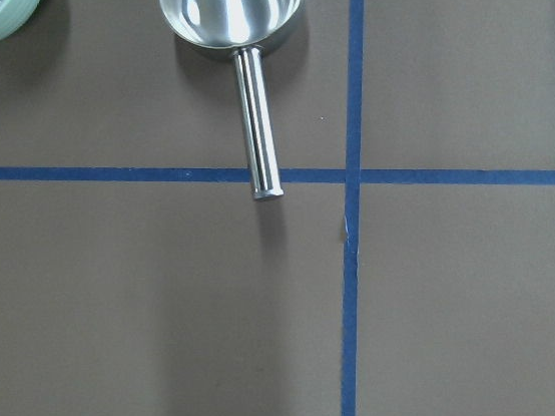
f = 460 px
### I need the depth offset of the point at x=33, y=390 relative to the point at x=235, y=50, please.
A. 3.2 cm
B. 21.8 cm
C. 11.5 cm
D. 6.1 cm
D

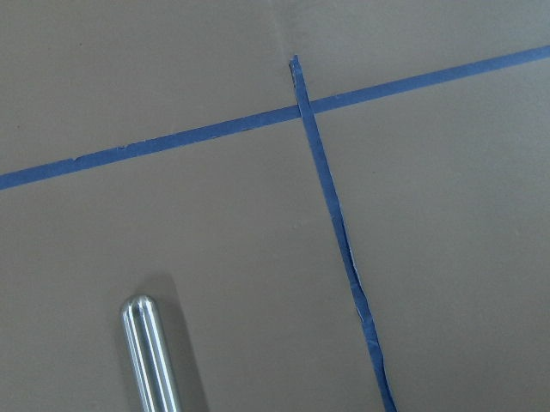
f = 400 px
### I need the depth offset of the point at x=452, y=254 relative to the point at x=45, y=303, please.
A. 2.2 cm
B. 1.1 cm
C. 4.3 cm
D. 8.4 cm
C

